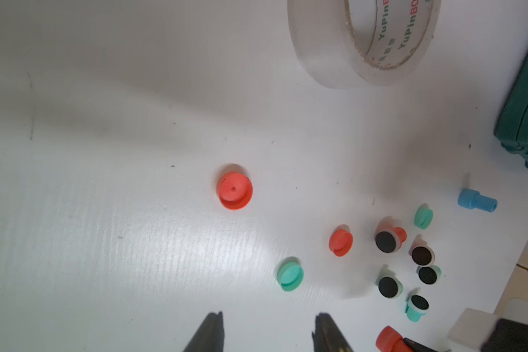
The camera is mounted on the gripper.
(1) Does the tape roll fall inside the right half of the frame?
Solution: yes
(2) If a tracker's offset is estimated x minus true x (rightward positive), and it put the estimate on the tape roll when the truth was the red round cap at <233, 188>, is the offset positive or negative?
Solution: positive
